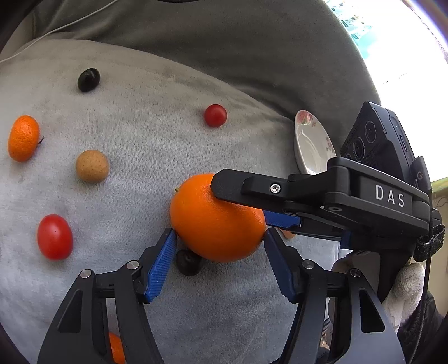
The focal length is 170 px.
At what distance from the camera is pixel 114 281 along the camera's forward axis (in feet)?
0.189

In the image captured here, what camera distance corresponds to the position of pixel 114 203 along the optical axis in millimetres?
117

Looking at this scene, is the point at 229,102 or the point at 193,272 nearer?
the point at 193,272

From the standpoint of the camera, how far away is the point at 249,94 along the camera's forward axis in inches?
10.04

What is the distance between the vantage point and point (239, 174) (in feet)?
0.320

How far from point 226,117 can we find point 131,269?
0.166 meters

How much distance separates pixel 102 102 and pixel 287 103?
291 millimetres

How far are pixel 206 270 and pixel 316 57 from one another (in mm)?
309

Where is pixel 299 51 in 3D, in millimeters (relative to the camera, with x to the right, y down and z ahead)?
(111, -191, 170)

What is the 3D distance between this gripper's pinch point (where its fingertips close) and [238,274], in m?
0.067

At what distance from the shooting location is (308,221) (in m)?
0.141

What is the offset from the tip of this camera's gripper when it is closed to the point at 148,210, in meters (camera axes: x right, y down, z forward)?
(-0.059, -0.015, 0.000)

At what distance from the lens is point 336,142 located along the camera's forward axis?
1.205 feet

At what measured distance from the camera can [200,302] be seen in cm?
13.1

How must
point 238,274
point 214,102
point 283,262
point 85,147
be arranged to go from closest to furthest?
point 283,262 < point 85,147 < point 238,274 < point 214,102

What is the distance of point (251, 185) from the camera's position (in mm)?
86

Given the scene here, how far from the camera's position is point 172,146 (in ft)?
0.505

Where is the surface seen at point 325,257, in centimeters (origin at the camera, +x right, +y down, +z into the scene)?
(19.8, 13.6, 26.4)

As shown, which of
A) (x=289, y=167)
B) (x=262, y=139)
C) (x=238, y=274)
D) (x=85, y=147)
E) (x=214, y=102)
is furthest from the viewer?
(x=289, y=167)

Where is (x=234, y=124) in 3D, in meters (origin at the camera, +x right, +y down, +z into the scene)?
(0.017, -0.075, 0.202)

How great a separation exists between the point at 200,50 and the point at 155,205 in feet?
0.701

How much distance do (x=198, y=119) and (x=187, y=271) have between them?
14.9cm

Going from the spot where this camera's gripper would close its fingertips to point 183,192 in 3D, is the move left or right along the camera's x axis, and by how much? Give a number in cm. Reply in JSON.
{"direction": "left", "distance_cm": 2.4}

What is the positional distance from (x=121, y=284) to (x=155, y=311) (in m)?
0.082

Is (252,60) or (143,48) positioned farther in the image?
(252,60)

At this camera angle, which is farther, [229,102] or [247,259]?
[229,102]

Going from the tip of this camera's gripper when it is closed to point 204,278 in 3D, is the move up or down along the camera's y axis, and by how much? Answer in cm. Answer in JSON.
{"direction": "down", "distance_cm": 5.0}
